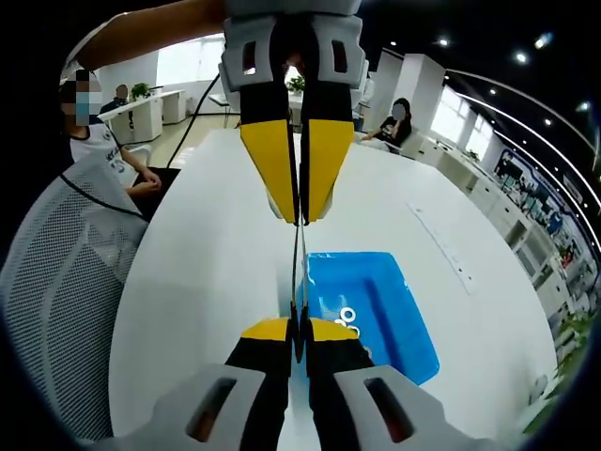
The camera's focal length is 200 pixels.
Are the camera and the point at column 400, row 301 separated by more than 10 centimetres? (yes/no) Yes.
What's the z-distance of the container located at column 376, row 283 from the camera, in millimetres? 256 millimetres.
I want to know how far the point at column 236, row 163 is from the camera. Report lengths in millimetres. 456 millimetres.
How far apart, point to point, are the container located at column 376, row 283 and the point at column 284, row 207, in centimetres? 21.7 centimetres.
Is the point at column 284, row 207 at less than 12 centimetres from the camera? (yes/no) Yes.
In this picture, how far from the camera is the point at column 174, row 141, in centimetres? 232.5 centimetres.
